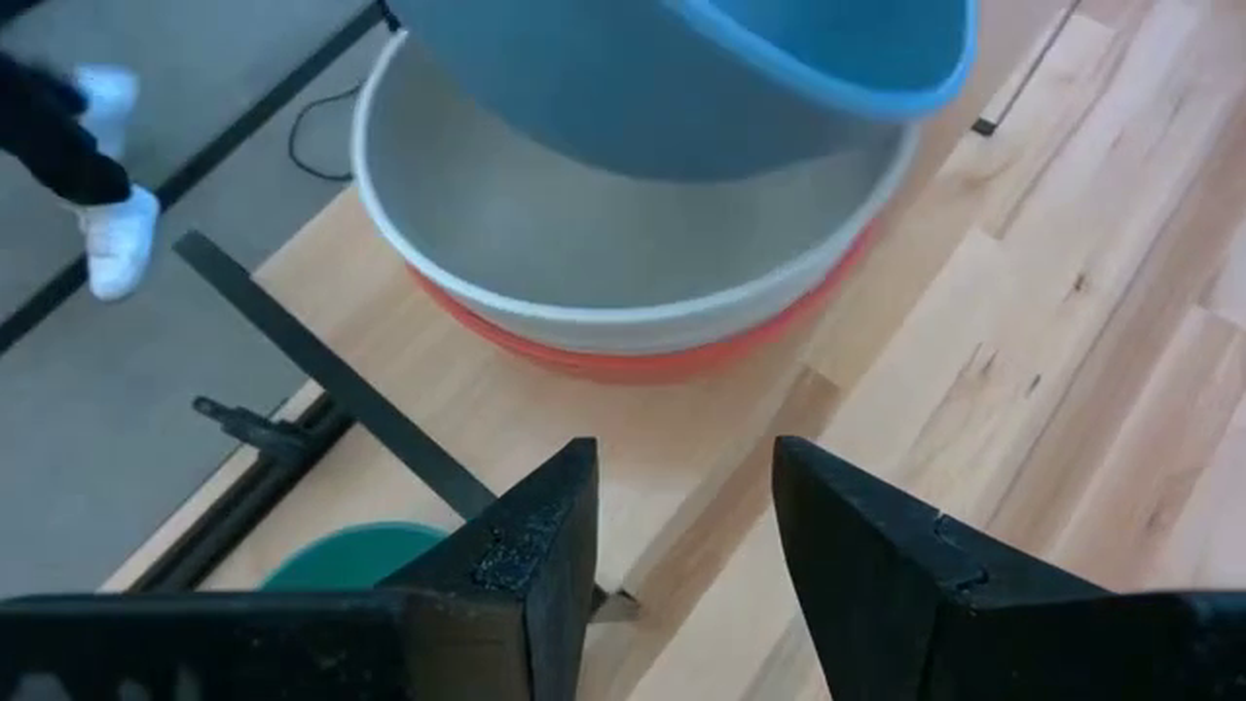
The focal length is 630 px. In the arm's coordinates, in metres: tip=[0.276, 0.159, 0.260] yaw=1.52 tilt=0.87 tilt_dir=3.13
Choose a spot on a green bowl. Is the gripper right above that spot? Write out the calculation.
Green bowl: pixel (361, 553)
Where the gripper would land: (676, 637)
Offset right in the picture: about -0.154 m
Offset up in the picture: about 0.032 m
Picture right, in the arm's axes = (cos(yaw), sin(yaw)) = (cos(1.52), sin(1.52)) = (0.051, 0.999)
Picture up, in the arm's axes = (-sin(yaw), cos(yaw)) = (-0.999, 0.051)
Move = offset right * picture right + offset up * picture up = -0.154 * (0.051, 0.999) + 0.032 * (-0.999, 0.051) = (-0.040, -0.152) m
New position = tip + move = (0.276, 0.159) + (-0.040, -0.152) = (0.236, 0.007) m
Length of the move = sqrt((-0.040)^2 + (-0.152)^2) = 0.157 m
Lined up (within 0.02 m)? 0.157 >= 0.02, so no
